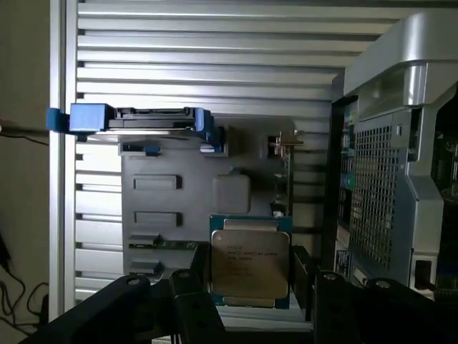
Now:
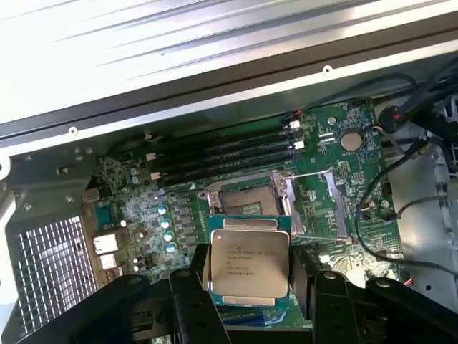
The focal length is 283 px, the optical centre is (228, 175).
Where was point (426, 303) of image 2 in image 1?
on the gripper
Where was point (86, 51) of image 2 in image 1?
out of view
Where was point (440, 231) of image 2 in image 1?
out of view
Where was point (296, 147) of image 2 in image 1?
out of view
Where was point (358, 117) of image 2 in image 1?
out of view
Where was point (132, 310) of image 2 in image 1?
on the gripper
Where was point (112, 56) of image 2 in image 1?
out of view
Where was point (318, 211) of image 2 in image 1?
out of view
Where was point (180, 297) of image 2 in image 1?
on the gripper
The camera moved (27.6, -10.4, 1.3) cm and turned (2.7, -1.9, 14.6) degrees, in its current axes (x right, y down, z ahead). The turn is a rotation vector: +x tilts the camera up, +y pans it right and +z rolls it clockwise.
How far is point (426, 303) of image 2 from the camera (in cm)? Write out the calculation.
In image 1: it moves with the camera, so can't triangulate
Depth ≈ 8.5 cm
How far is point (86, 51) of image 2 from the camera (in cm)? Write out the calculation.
In image 1: out of view, so can't triangulate
Depth ≈ 32.0 cm
